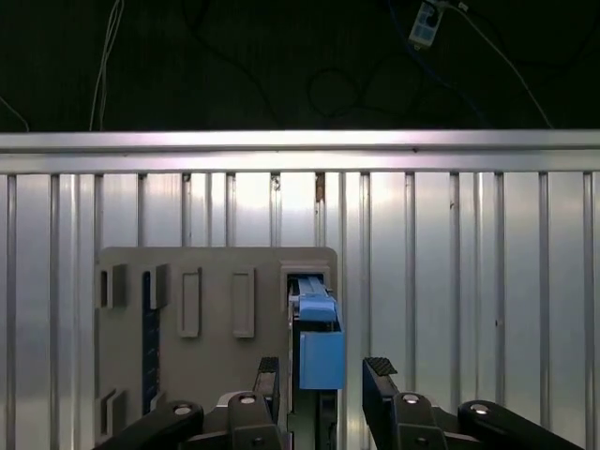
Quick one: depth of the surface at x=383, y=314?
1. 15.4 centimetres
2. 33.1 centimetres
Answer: 2.
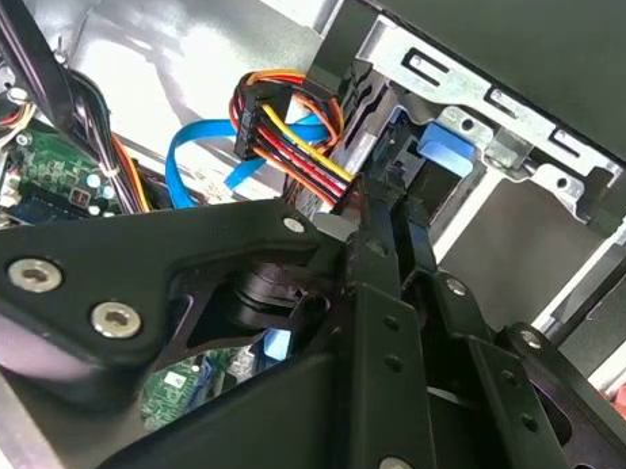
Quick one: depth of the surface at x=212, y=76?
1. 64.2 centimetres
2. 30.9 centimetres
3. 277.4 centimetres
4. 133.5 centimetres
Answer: 2.
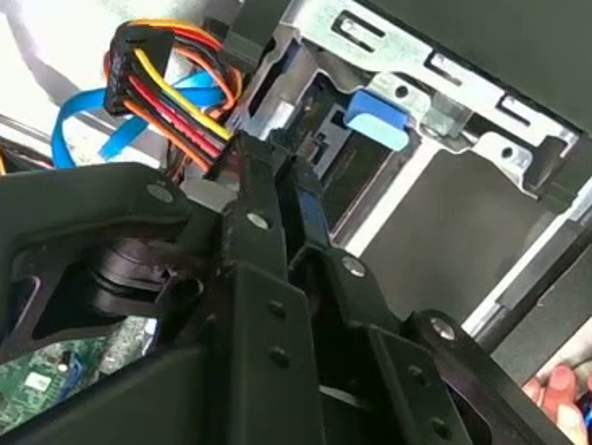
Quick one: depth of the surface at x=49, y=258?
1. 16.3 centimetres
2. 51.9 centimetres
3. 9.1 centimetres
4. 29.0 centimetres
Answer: 3.
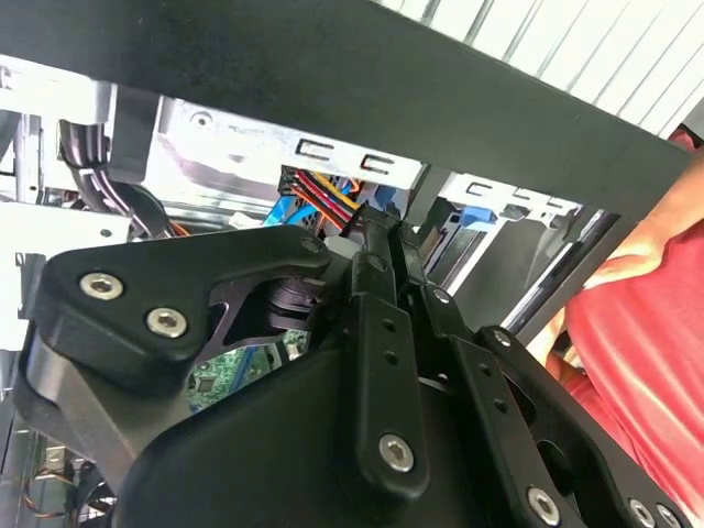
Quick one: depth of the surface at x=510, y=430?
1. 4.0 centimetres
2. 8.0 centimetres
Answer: 2.
